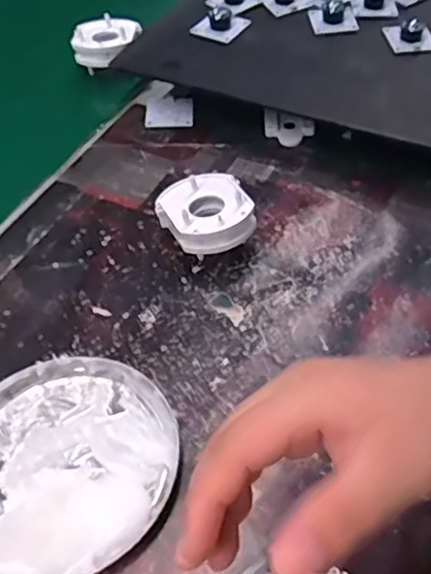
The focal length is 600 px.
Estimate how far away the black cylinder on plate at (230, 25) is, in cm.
56.6
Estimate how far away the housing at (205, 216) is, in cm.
43.8
